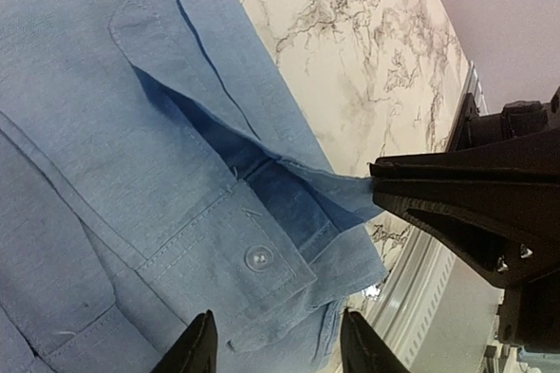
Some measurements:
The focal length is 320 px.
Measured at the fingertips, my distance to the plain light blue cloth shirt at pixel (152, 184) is 3.1 inches.
